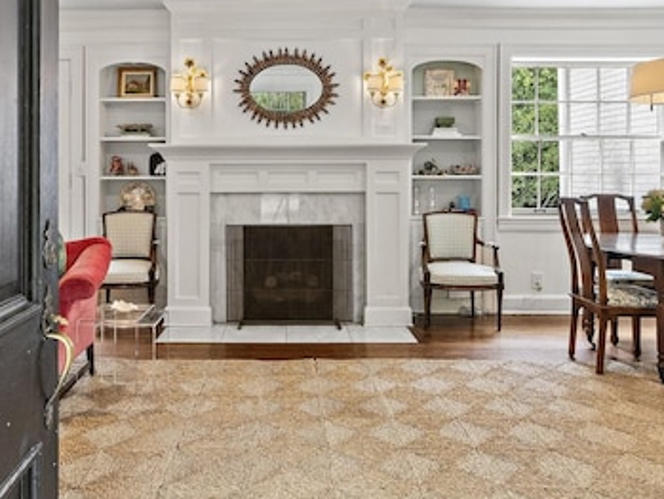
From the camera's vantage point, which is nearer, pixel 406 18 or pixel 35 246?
pixel 35 246

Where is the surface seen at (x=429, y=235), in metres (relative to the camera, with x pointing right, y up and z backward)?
(0.78, 0.12, -5.57)

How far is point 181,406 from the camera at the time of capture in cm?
331

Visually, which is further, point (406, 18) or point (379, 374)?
point (406, 18)

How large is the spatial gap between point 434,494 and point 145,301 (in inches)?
149

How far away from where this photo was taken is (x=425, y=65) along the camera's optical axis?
5.88 meters

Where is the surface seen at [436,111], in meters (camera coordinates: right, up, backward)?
(0.91, 1.22, -5.93)

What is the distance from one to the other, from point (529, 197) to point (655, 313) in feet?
7.44

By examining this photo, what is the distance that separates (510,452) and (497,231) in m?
3.21

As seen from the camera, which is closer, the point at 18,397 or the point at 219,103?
the point at 18,397

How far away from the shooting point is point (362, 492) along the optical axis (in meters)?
2.44

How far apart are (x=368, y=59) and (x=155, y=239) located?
2.30 metres

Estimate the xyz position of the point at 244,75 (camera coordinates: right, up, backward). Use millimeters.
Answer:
(-703, 1394, -5260)

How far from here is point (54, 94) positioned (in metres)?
1.10

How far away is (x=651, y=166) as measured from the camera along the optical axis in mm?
6019

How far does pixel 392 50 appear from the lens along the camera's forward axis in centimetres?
532

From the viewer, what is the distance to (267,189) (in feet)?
17.5

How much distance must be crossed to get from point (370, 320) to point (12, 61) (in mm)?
4592

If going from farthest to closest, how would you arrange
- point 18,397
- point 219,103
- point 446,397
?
1. point 219,103
2. point 446,397
3. point 18,397

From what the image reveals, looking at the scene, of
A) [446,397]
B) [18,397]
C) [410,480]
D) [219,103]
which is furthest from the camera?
[219,103]

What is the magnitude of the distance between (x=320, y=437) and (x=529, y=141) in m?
3.90

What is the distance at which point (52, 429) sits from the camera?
1156 millimetres

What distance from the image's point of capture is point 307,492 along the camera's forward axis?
7.96 ft
